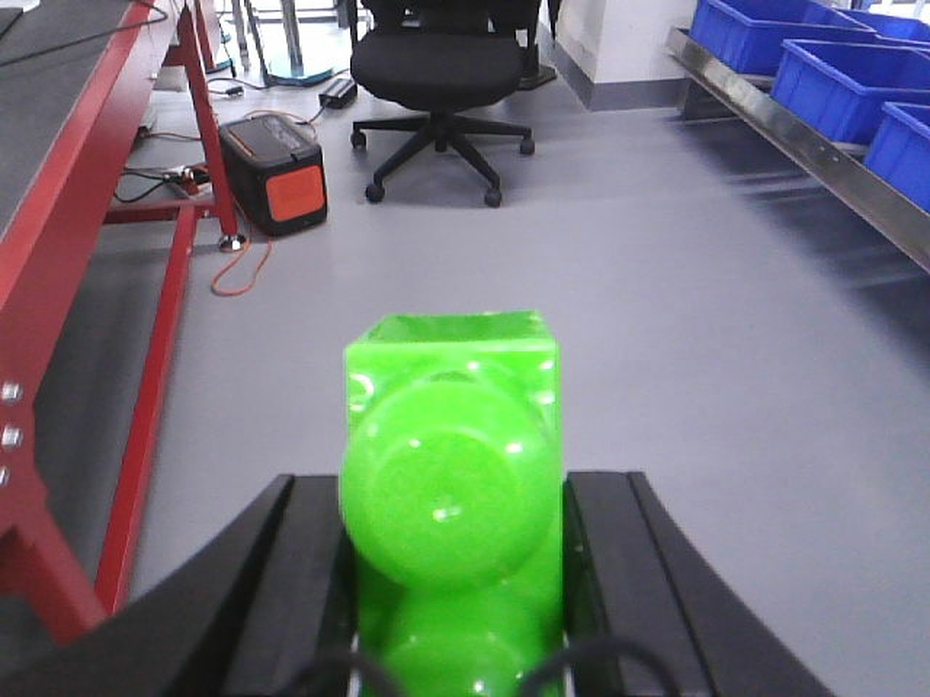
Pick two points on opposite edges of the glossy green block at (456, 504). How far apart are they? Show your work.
True size ≈ 2.9 cm
Edge pixels: (342, 504), (560, 504)
Size in pixels = 560 - 342 = 218 px
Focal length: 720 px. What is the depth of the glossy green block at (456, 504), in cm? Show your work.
Distance = focal length × true size / size in pixels = 720 × 2.9 / 218 = 9.6 cm
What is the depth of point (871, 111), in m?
1.783
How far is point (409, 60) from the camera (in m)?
2.113
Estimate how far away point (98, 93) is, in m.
1.022
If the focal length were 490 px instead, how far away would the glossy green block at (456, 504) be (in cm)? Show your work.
Distance = focal length × true size / size in pixels = 490 × 2.9 / 218 = 6.5 cm
